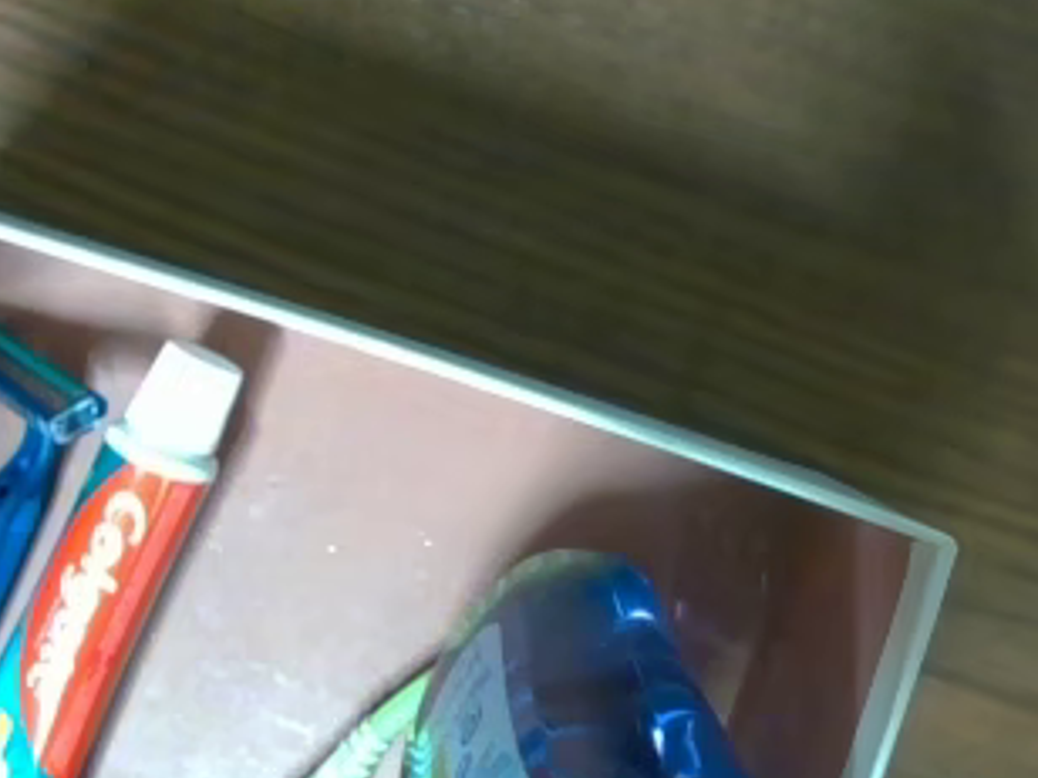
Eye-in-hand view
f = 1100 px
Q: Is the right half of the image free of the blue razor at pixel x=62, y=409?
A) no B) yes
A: B) yes
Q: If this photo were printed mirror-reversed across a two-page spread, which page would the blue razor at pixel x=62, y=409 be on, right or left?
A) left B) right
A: B) right
